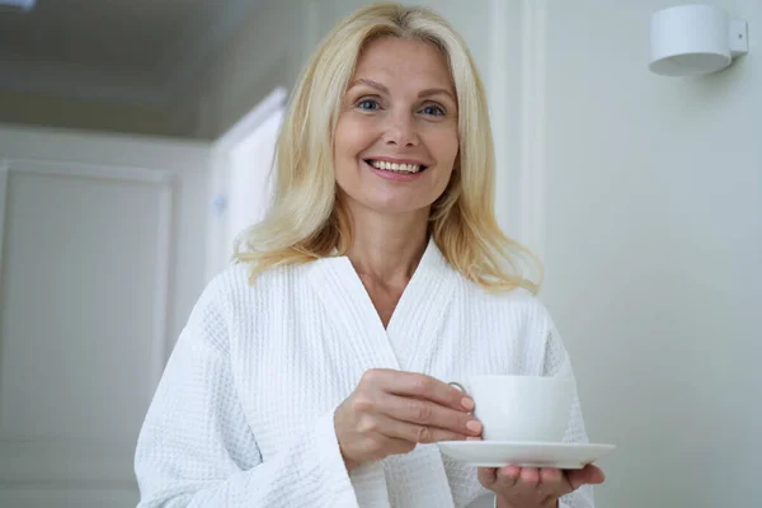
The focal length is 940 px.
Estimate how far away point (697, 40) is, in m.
1.347
